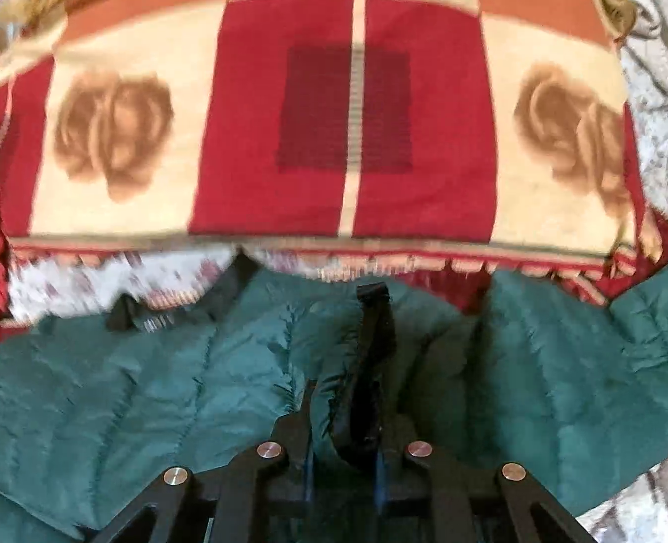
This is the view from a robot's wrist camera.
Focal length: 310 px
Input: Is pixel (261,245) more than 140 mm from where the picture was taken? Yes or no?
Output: Yes
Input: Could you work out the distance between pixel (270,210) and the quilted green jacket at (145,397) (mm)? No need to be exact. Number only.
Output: 183
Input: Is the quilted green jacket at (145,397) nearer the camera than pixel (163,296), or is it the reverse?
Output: quilted green jacket at (145,397)
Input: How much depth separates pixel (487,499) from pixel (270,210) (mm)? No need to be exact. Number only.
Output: 215
